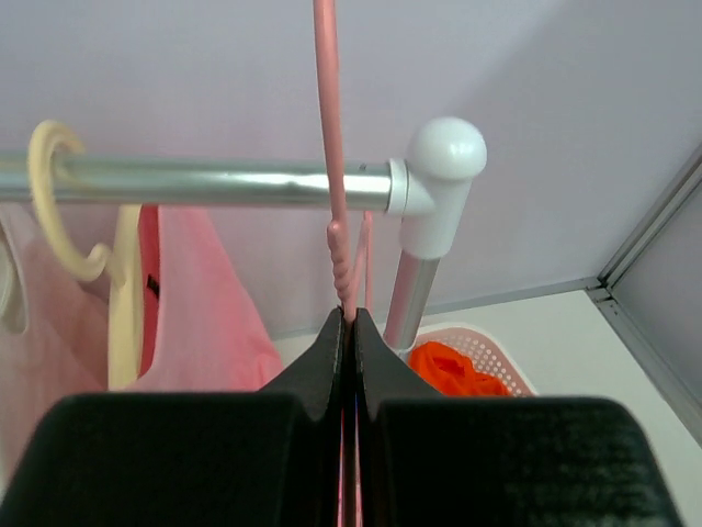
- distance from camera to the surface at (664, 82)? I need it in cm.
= 54.0
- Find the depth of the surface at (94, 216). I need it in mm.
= 467
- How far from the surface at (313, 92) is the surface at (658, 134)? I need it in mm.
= 513
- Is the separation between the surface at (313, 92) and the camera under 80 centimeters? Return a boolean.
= True
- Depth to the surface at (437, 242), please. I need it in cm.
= 19.7
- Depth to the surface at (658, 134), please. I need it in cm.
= 61.0
